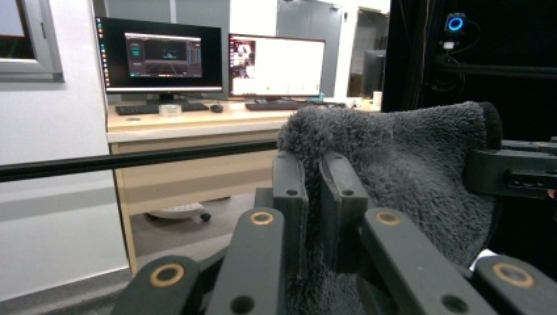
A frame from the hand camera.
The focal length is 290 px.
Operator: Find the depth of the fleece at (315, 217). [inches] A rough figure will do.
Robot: 4 inches
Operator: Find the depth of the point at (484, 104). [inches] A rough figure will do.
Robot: 6 inches
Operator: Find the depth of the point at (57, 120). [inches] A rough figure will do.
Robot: 39 inches
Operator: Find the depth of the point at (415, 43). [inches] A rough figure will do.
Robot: 54 inches
